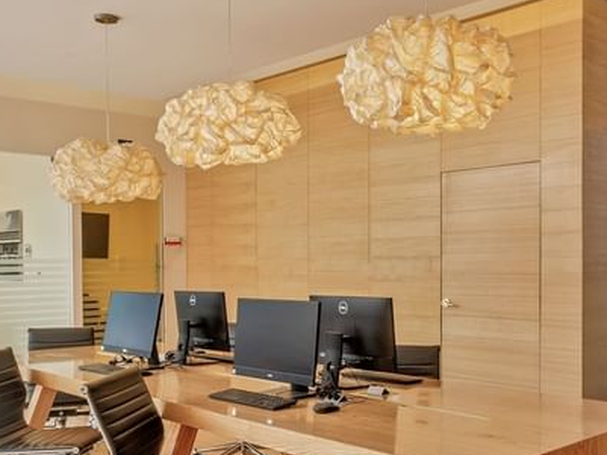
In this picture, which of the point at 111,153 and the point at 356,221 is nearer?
the point at 111,153

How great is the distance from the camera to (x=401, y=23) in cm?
323

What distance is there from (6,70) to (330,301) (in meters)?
5.11

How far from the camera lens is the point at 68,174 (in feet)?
18.6

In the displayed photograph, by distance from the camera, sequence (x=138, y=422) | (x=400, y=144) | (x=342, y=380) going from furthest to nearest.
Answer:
(x=400, y=144) > (x=342, y=380) > (x=138, y=422)

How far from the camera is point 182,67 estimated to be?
292 inches

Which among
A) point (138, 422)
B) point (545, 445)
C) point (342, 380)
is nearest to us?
point (545, 445)

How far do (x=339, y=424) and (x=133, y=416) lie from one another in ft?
3.02

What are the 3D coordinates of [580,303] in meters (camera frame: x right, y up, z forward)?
(2.04, -0.55, 5.02)

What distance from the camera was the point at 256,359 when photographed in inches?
142

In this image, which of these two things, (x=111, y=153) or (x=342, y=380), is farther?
(x=111, y=153)

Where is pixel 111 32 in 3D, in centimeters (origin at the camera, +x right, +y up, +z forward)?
(-157, 161, 632)

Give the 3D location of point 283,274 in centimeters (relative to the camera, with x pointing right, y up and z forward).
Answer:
(-20, -52, 784)

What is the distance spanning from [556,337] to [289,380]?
8.54 feet

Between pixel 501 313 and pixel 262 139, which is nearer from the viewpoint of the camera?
pixel 262 139

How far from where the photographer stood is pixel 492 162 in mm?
5713

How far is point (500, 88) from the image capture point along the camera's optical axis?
3.33 metres

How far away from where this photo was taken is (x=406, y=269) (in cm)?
639

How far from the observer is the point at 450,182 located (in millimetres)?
6057

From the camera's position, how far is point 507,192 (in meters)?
5.59

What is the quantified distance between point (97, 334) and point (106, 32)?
3670 millimetres

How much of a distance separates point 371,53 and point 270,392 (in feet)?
5.59

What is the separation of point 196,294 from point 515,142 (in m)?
2.74
